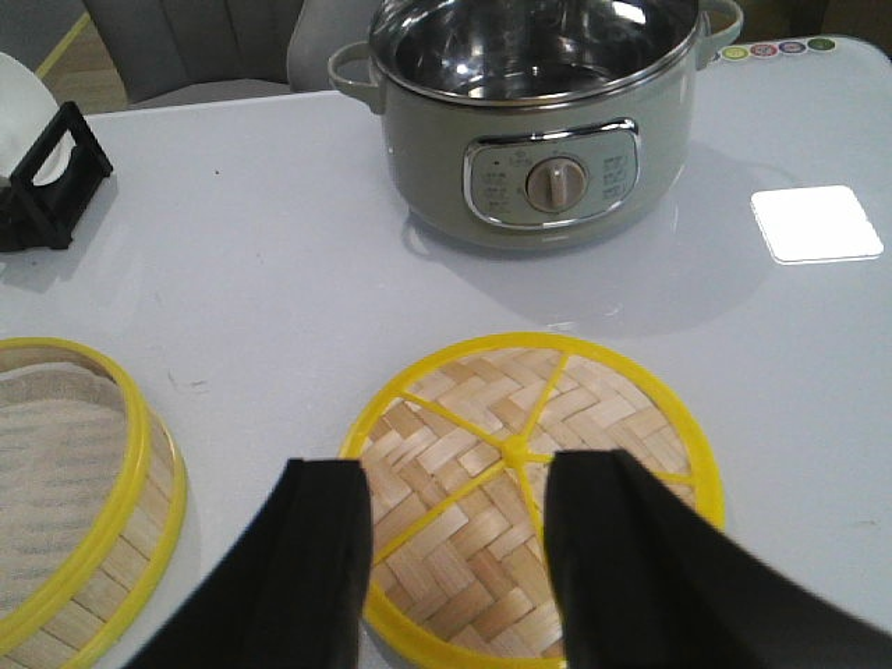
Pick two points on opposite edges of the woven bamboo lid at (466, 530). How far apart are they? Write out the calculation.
Actual size ≈ 22.0 cm
Edge pixels: (368, 618), (645, 373)
Size in pixels = √((645 − 368)² + (618 − 373)²) = 370 px
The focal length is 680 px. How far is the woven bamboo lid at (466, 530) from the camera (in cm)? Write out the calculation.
Depth = focal length × actual size ÷ size in pixels = 680 × 22.0 ÷ 370 = 40.4 cm
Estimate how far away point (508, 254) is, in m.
0.56
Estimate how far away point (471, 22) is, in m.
0.56
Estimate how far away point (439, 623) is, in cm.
34.6
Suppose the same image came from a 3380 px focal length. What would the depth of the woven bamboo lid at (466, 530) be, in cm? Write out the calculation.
Depth = focal length × actual size ÷ size in pixels = 3380 × 22.0 ÷ 370 = 201.0 cm
